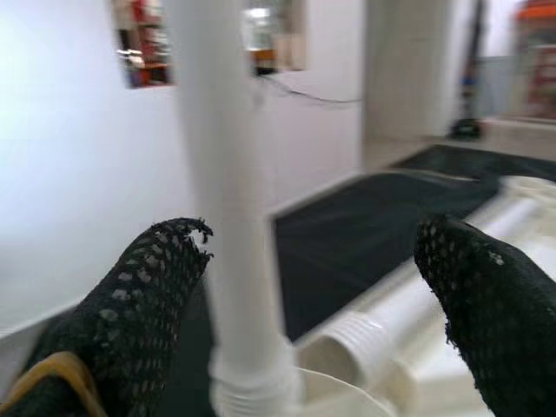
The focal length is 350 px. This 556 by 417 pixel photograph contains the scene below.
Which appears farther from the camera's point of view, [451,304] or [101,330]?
[451,304]

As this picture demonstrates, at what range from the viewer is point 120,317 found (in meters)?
0.060

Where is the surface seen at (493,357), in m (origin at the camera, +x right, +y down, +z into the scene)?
(0.042, 0.030, 0.068)

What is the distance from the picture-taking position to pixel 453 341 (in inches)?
3.30

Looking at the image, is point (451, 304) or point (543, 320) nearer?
point (543, 320)

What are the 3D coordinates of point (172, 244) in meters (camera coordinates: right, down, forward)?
(-0.025, 0.010, 0.083)

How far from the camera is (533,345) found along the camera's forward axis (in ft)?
0.198

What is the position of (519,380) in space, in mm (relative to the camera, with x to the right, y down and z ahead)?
(43, 32, 62)

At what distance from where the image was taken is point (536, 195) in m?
0.446

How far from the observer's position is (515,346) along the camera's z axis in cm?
6.3

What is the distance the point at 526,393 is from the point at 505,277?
2.0 centimetres

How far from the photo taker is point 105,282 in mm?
68

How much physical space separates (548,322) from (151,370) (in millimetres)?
70

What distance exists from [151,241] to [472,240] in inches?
2.84

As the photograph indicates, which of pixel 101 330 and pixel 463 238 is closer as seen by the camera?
pixel 101 330

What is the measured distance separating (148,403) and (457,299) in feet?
0.224

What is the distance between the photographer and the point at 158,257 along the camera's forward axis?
0.251 ft

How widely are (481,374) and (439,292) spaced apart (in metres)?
0.021

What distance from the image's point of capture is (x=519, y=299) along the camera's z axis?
0.064 metres

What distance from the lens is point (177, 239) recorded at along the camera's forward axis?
3.35 inches
